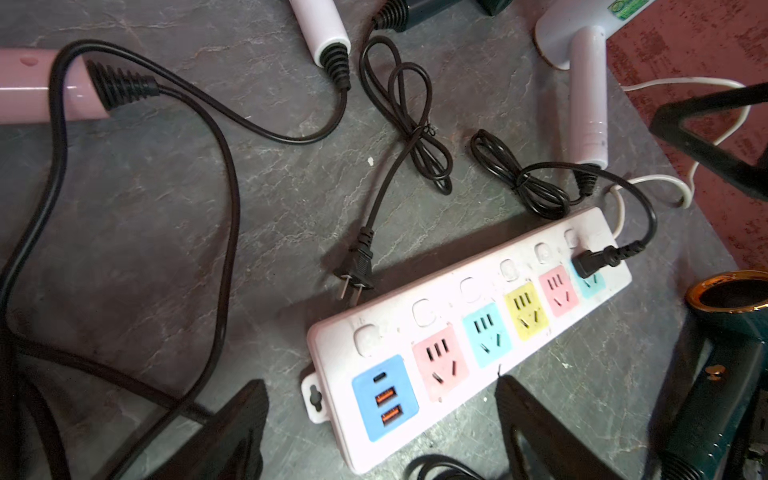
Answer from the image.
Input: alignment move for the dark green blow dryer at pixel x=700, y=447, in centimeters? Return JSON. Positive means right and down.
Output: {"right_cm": 28.3, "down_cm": 17.5}
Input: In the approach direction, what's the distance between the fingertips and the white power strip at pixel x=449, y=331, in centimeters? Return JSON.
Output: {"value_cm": 7.4}
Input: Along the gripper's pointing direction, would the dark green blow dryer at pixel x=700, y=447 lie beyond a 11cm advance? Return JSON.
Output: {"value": false}
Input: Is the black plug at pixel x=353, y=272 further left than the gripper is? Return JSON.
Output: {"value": true}
